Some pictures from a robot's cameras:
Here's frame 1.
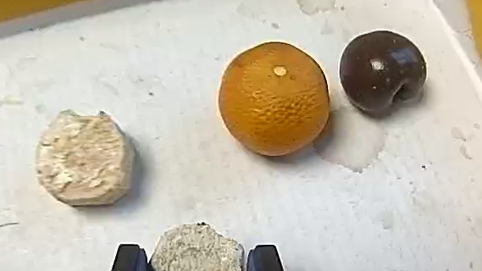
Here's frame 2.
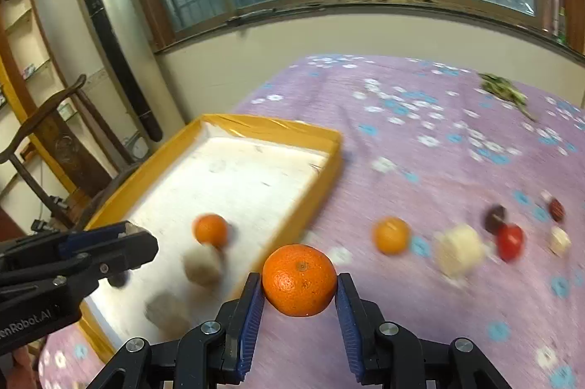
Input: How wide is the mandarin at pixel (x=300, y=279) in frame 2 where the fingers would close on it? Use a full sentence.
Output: To fit around the mandarin at pixel (x=300, y=279) in frame 2, the fingers should spread 3.3 cm.
